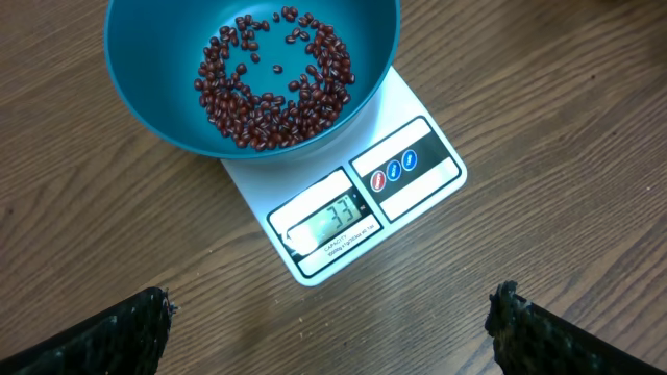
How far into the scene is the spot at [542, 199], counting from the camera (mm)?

263

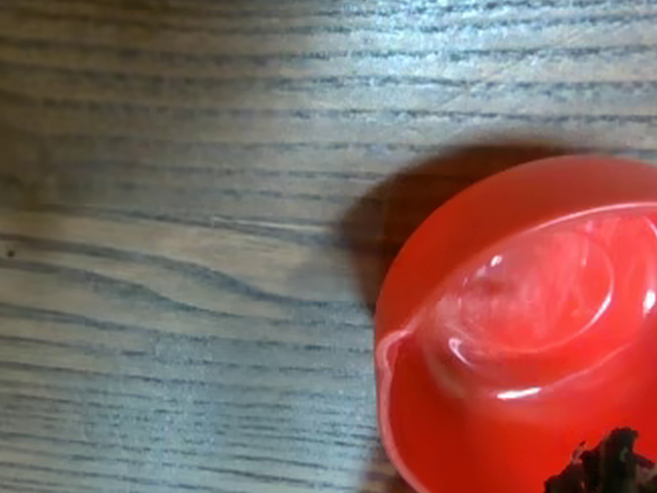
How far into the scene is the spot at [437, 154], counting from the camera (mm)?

117

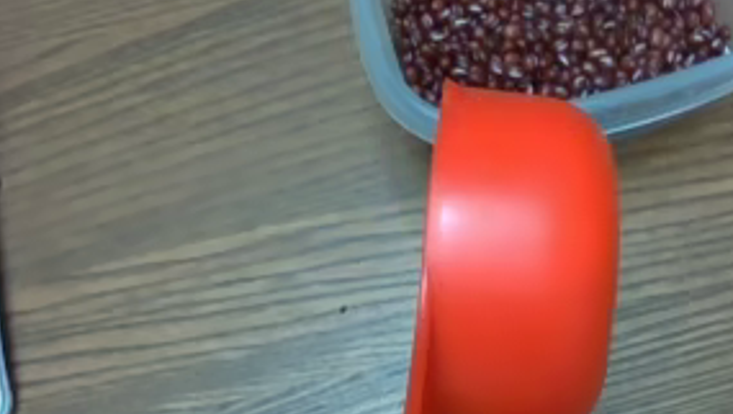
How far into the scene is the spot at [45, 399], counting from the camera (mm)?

357

